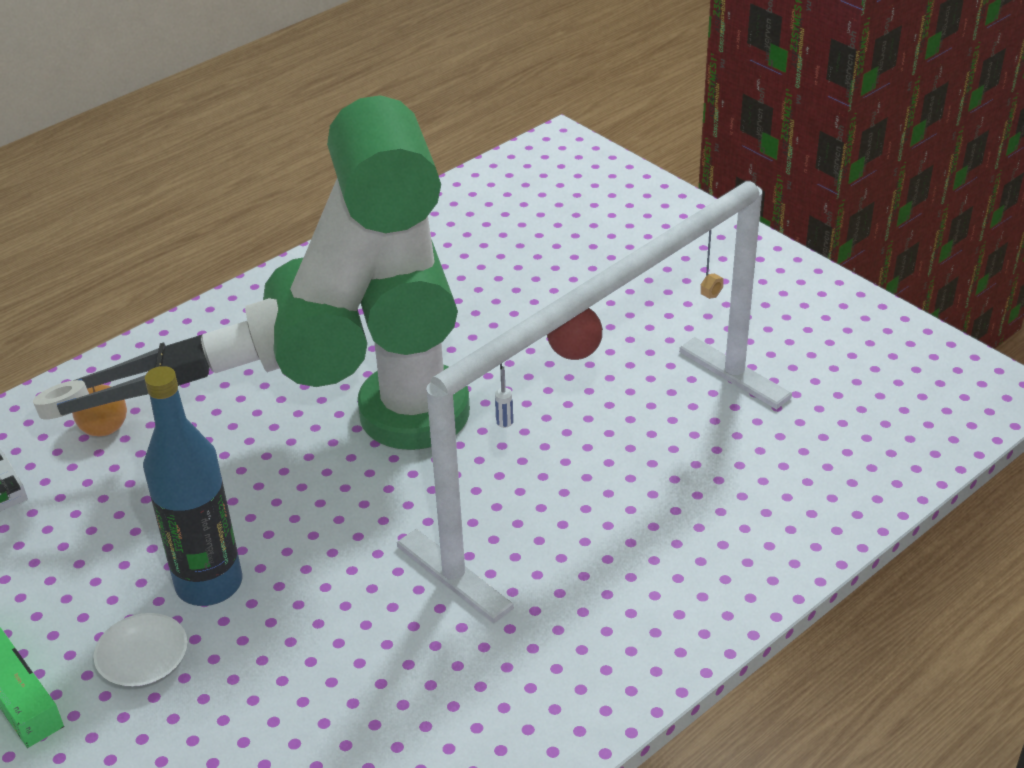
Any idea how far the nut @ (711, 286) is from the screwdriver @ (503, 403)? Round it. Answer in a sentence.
In the real scene, the nut @ (711, 286) and the screwdriver @ (503, 403) are separated by 0.3 metres, point to point.
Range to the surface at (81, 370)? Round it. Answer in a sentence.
The surface at (81, 370) lies at roughly 2.0 metres from the camera.
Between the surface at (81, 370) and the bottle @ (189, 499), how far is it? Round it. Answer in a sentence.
From the bottle @ (189, 499) to the surface at (81, 370) it is 0.5 metres.
